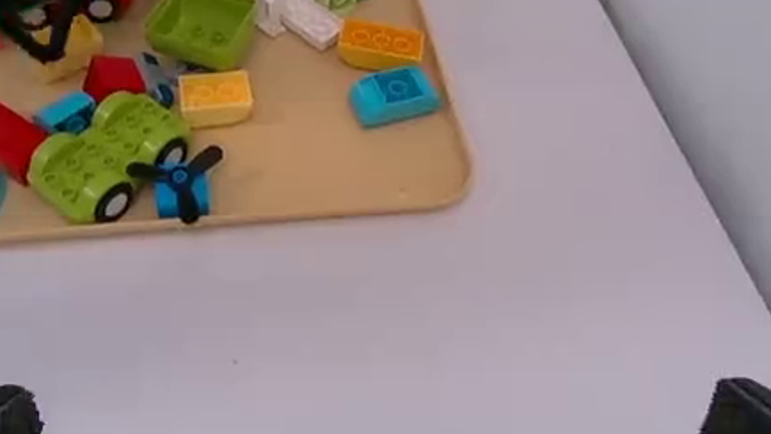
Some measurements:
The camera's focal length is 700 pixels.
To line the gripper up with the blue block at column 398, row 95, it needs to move 0.017 m right.
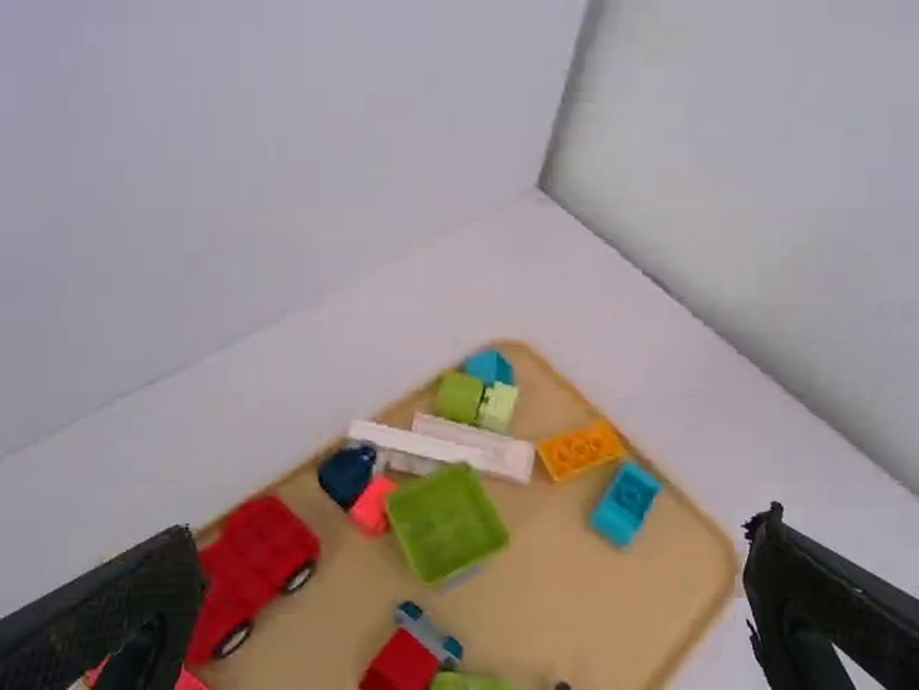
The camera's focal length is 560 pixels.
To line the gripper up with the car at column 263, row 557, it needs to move 0.130 m left.
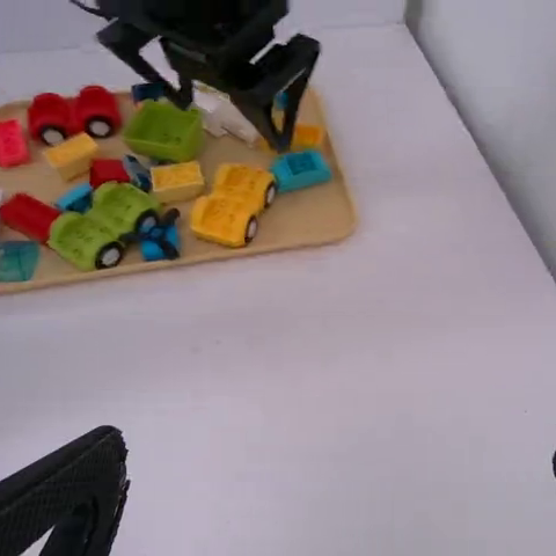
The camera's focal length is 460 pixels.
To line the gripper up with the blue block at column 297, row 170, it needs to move 0.049 m left.
